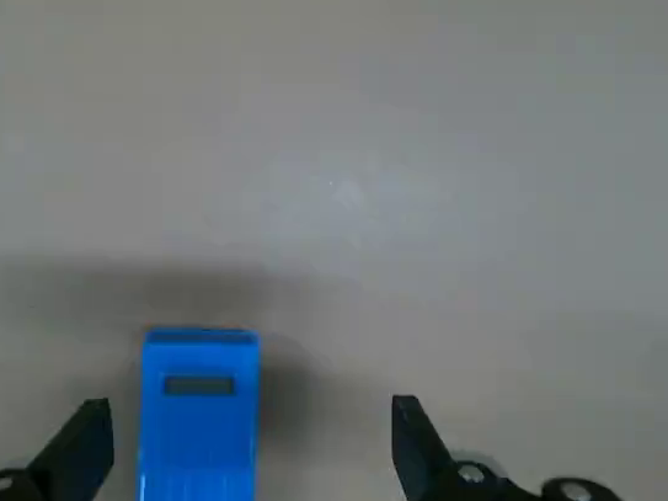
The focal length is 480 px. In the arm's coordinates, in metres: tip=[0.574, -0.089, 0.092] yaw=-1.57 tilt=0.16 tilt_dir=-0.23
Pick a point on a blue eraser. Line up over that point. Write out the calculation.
Blue eraser: pixel (199, 422)
Spot straight below the gripper: (258, 361)
Error right in the picture ≈ -0.026 m
Error up in the picture ≈ -0.026 m
Picture right, in the arm's axes = (cos(yaw), sin(yaw)) = (cos(-1.57), sin(-1.57)) = (0.001, -1.000)
Picture up, in the arm's axes = (-sin(yaw), cos(yaw)) = (1.000, 0.001)
Move = error right × picture right + error up × picture up = -0.026 × (0.001, -1.000) + (-0.026) × (1.000, 0.001) = (-0.026, 0.026) m
Target = tip + move = (0.574, -0.089) + (-0.026, 0.026) = (0.548, -0.063) m
Length of the move = √((-0.026)² + 0.026²) = 0.037 m
Lined up already (within 0.02 m)? 0.037 ≥ 0.02, so no
